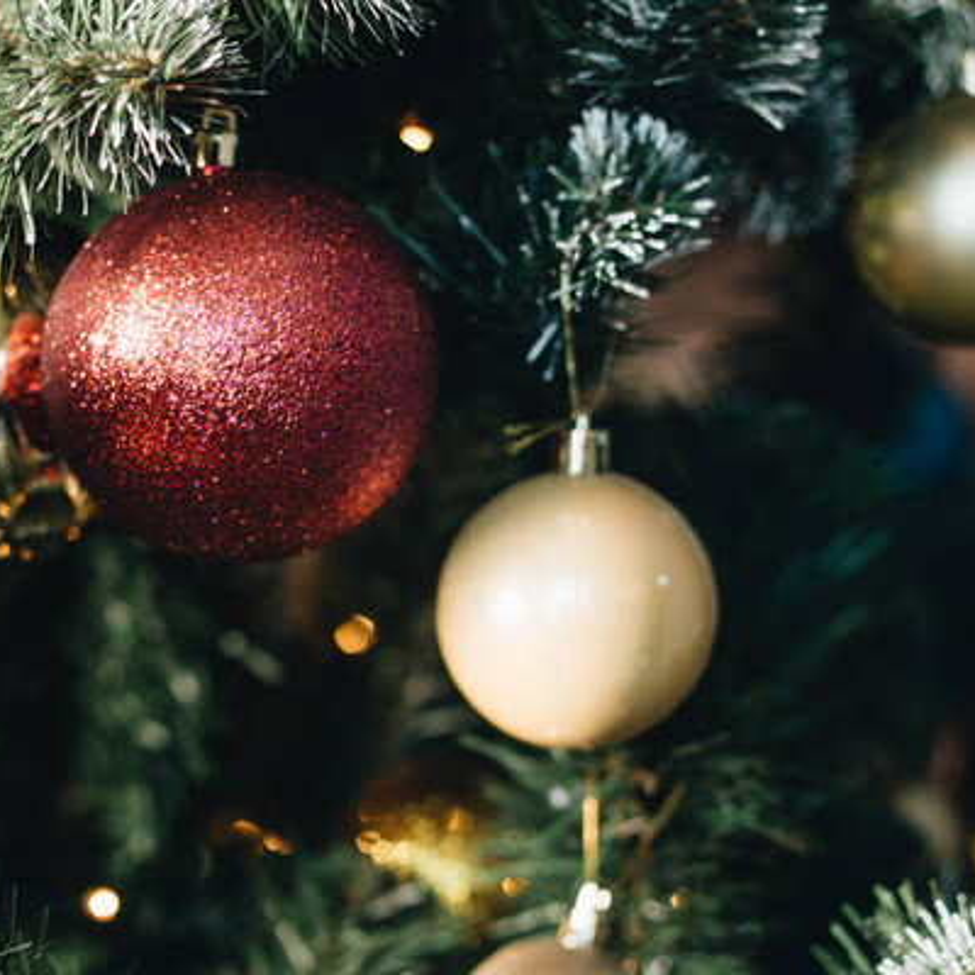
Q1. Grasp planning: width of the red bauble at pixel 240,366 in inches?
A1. Maybe 3.1 in.

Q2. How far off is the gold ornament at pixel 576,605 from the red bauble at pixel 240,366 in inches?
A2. Approximately 3.7 in.

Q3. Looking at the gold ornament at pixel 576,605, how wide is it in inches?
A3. About 2.4 in.

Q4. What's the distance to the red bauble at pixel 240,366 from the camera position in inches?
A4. About 12.7 in.

